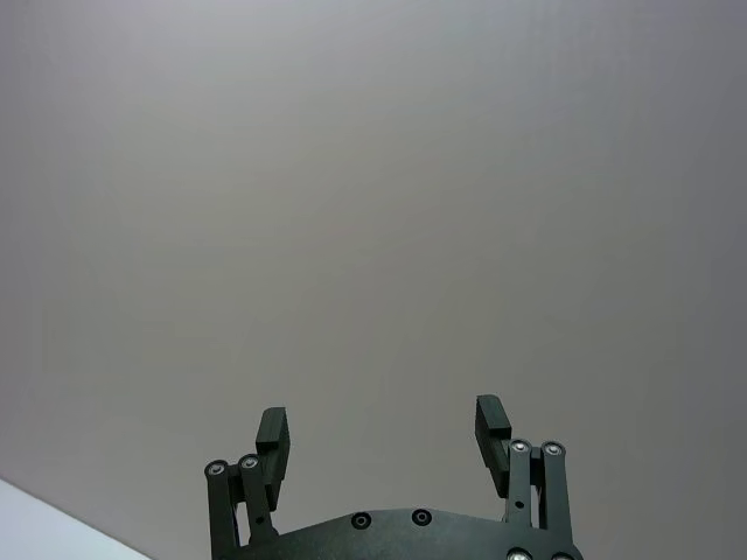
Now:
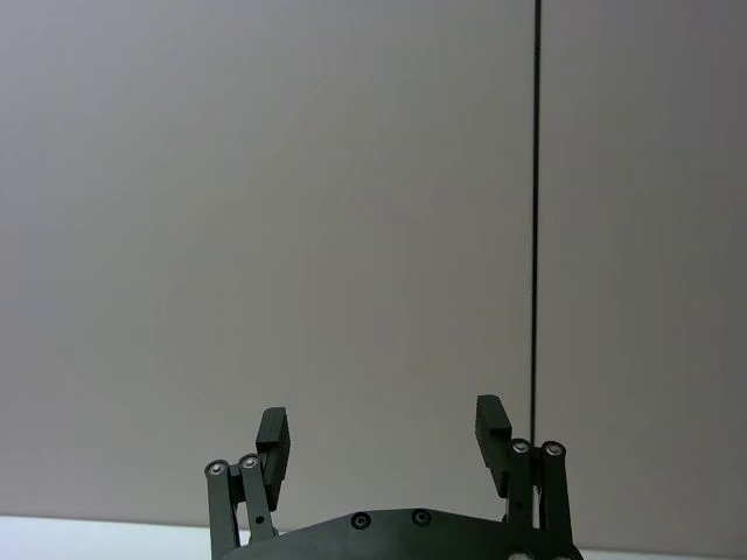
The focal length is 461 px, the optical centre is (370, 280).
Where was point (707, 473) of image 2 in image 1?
out of view
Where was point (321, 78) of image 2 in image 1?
[585, 164]
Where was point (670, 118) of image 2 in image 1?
out of view
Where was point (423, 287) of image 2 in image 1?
[675, 422]
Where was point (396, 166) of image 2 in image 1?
[662, 267]
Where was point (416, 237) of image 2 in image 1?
[675, 356]
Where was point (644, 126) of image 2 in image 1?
out of view
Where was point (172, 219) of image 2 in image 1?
[385, 286]
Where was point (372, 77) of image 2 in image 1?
[649, 167]
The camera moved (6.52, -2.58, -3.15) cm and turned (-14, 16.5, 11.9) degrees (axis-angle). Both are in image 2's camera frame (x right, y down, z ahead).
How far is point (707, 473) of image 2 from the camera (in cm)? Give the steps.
Same point in image 1: out of view, so can't triangulate
Depth: about 37.5 cm
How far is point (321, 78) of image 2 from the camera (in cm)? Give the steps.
Same point in image 1: (585, 164)
Lens distortion: small
With the camera's turn undone = (585, 164) rotated by (14, -16.5, -11.9) degrees = (413, 19)
Parallax in x = 413 - 321 = 92 px
Pixels from centre = 413 - 370 = 43 px
Depth = (focal length * move right - pixels from centre * move ahead) / parallax = (461 * 6.52 - 43 * (-3.15)) / 92 = (3005.72 - (-135.45)) / 92 = 3141.17 / 92 = 34.1 cm
